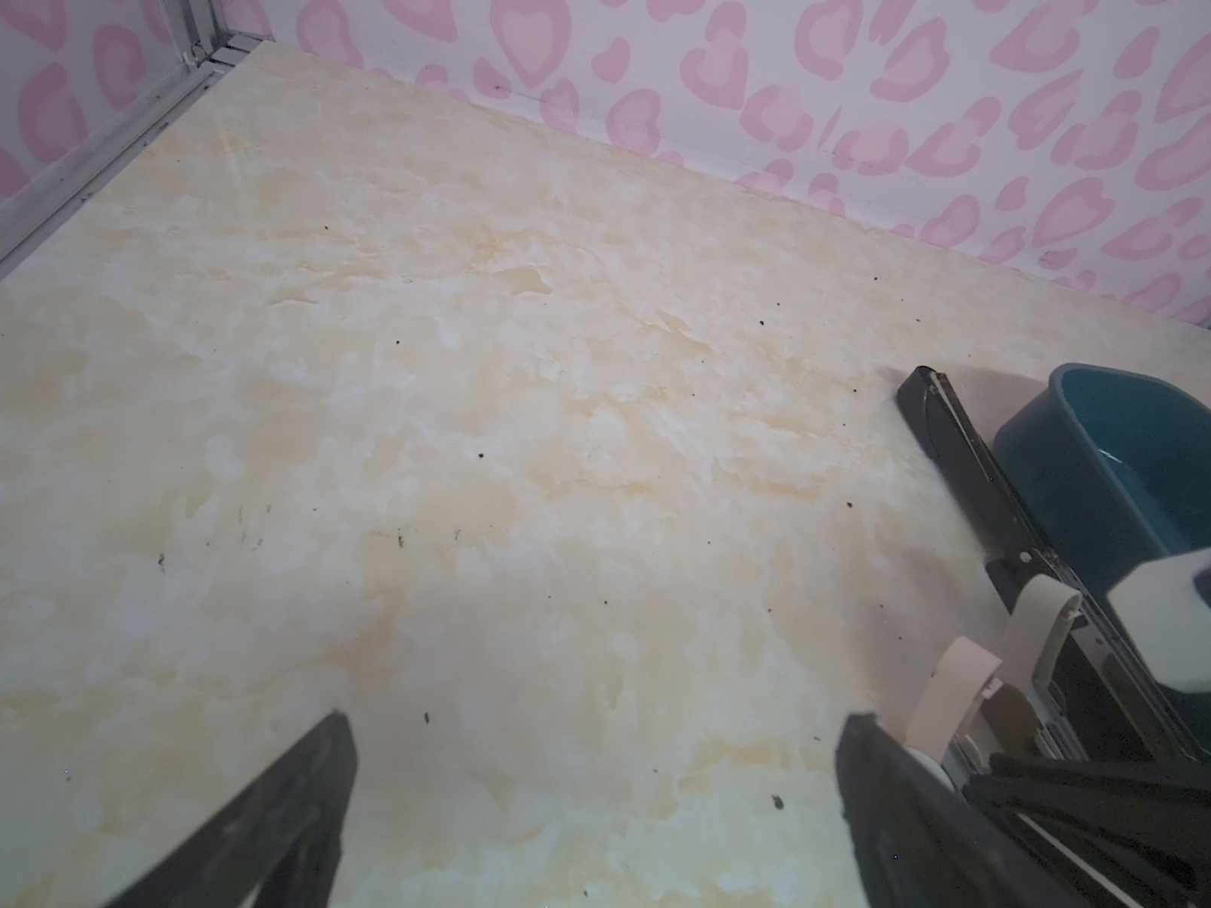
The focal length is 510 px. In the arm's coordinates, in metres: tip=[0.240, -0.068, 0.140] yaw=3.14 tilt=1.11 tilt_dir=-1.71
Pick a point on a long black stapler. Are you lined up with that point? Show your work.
Long black stapler: at (968, 471)
Spot straight below the gripper: (498, 802)
Error right in the picture ≈ 0.297 m
Error up in the picture ≈ 0.174 m
Picture right, in the arm's axes = (cos(yaw), sin(yaw)) = (cos(3.14), sin(3.14)) = (-1.000, 0.002)
Picture up, in the arm's axes = (-sin(yaw), cos(yaw)) = (-0.002, -1.000)
Move = error right · picture right + error up · picture up = 0.297 · (-1.000, 0.002) + 0.174 · (-0.002, -1.000) = (-0.297, -0.173) m
Goal = tip + move = (0.240, -0.068) + (-0.297, -0.173) = (-0.057, -0.241) m
Distance to move = √((-0.297)² + (-0.173)²) = 0.344 m
Lined up (within 0.02 m)? 0.344 ≥ 0.02, so no
